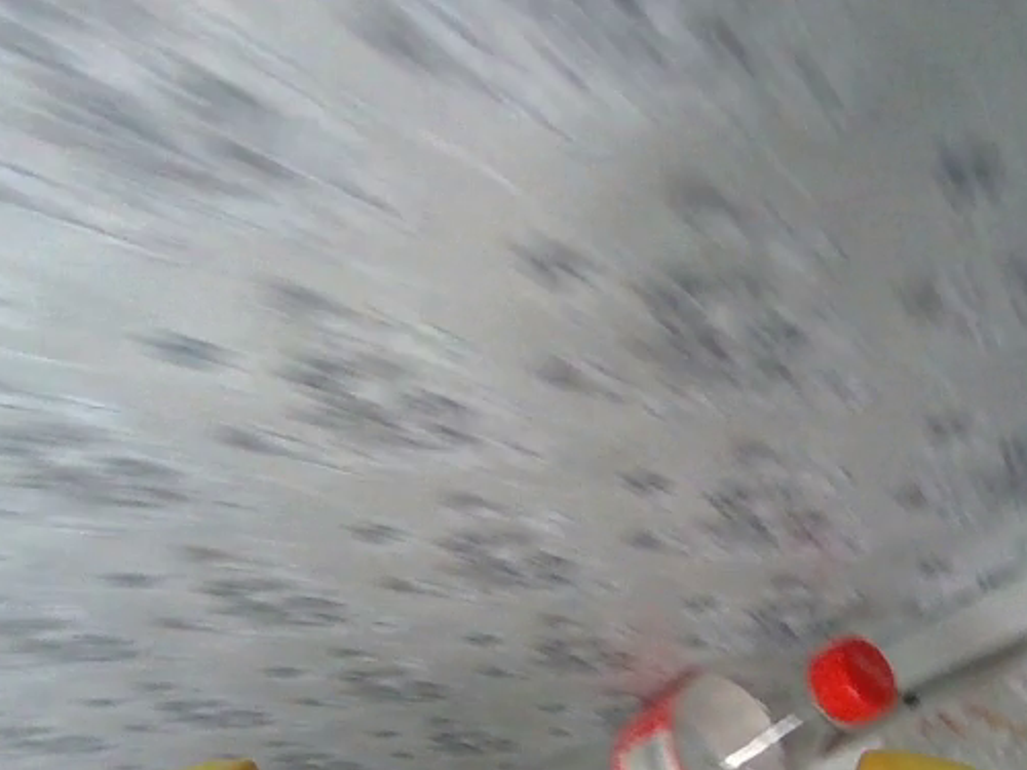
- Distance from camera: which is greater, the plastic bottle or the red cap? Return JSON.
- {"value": "plastic bottle"}
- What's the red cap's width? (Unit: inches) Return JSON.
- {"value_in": 1.2}
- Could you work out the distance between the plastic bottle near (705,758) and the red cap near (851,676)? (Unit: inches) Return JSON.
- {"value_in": 3.3}
